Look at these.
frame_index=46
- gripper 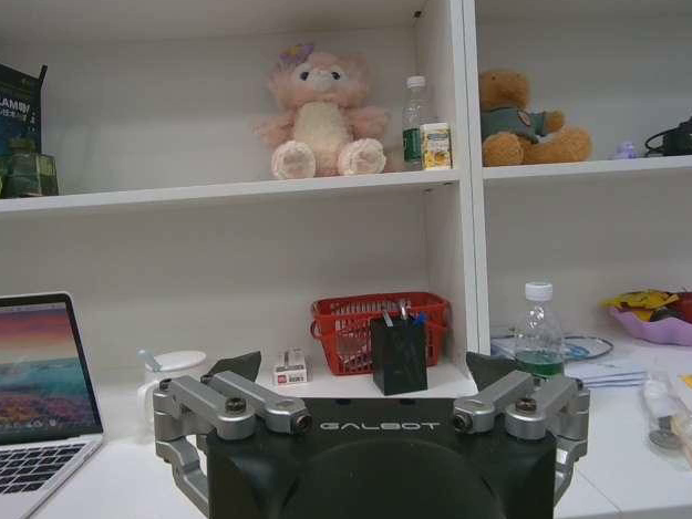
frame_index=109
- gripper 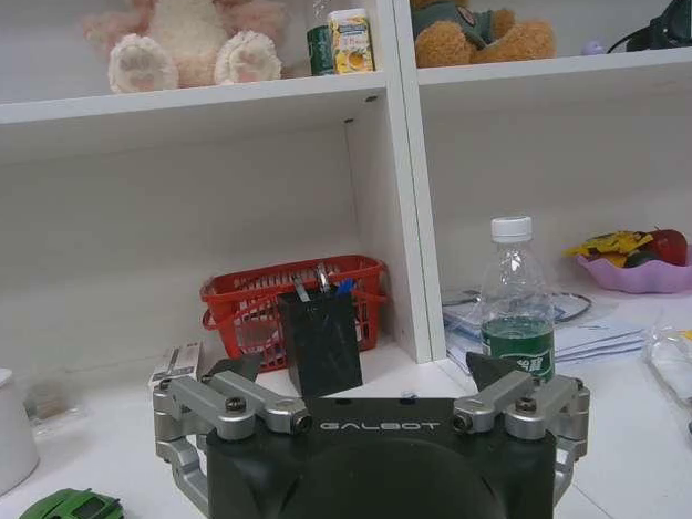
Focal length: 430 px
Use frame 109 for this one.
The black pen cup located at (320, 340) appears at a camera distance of 47.2 cm.
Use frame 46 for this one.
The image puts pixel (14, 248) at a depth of 88.4 cm.
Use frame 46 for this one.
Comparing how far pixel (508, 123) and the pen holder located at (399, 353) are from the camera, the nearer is the pen holder located at (399, 353).
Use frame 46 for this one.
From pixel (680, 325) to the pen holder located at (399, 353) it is 53.4 cm.
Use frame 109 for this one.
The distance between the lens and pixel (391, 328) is 62.6 cm.
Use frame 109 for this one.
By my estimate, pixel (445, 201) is 76.7 cm from the camera.
